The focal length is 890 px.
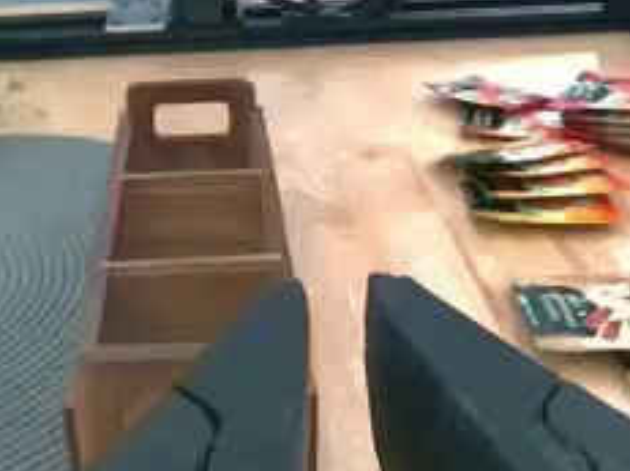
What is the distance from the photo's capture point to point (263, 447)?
6.6 cm

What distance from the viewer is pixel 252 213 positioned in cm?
36.6

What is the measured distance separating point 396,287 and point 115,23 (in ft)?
2.106

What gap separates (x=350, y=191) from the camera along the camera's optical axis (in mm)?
467

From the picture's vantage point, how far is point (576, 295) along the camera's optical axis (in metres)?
0.376

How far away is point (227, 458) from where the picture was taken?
6.4cm

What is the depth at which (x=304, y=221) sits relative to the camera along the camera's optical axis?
439 millimetres

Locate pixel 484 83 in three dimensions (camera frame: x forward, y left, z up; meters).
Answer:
(0.574, -0.108, 0.099)

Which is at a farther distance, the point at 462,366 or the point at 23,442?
the point at 23,442

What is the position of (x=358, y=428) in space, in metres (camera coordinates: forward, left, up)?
(0.319, -0.014, -0.067)

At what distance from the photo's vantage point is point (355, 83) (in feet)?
1.952

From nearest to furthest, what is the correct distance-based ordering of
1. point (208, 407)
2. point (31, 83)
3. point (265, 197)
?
point (208, 407) < point (265, 197) < point (31, 83)

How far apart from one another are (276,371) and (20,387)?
27.9 centimetres

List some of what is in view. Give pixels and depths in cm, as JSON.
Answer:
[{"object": "three-slot tray", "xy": [186, 230], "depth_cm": 36.1}]

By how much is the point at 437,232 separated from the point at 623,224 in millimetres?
89

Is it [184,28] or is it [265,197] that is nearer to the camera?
[265,197]

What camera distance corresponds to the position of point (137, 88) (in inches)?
17.49
